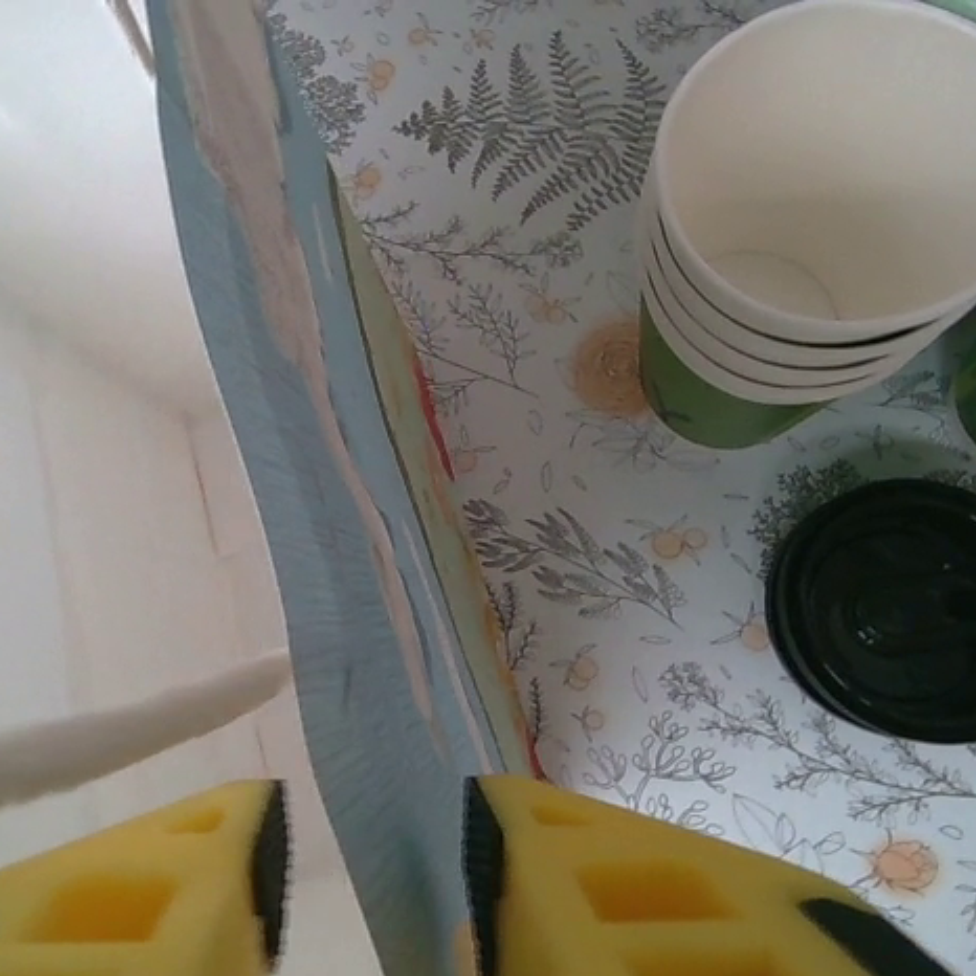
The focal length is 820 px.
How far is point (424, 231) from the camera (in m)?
0.382
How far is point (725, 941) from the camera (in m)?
0.058
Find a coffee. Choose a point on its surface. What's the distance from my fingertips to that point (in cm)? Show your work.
Where the fingertips would meet: at (378, 813), depth ≈ 9.3 cm
Coffee: at (907, 608), depth ≈ 29.0 cm
Ahead = object depth − fingertip depth = 29.0 − 9.3 = 19.7 cm
Right of the fingertips ≈ 19.2 cm
Down from the fingertips ≈ 0.2 cm
Straight-line distance = √(ahead² + right² + down²) = √(19.7² + 19.2² + 0.2²) = 27.5 cm
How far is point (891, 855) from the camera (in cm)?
29.3
